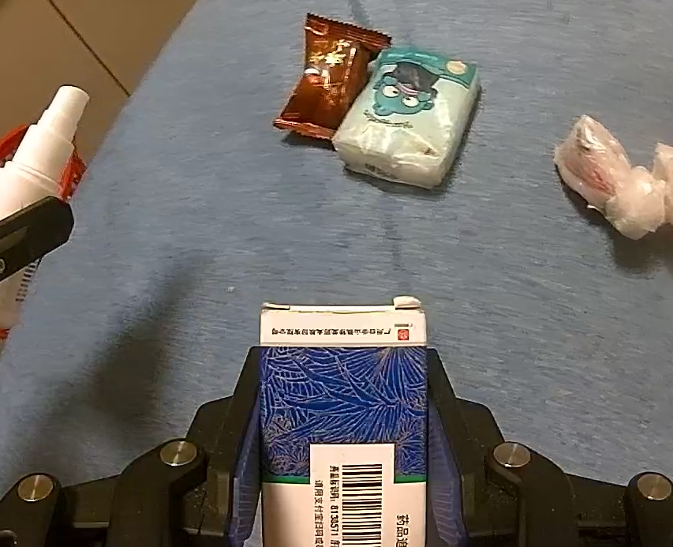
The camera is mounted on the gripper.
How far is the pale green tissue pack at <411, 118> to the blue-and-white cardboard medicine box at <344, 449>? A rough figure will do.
About 7 in.
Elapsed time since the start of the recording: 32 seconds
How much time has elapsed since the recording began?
32 seconds
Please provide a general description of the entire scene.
A black gripper is positioned over a blue fabric-like surface, with a printed carton between its fingers. Further back lie a shiny brown wrapper, a small packet bearing a cartoon character, and a crumpled translucent plastic item. A white bottle stands at the left edge, near something red.
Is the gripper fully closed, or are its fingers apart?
Open, with its fingers apart
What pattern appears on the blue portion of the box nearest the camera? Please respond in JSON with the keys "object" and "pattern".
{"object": "box", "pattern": "fine leaf-like or feathery lines"}
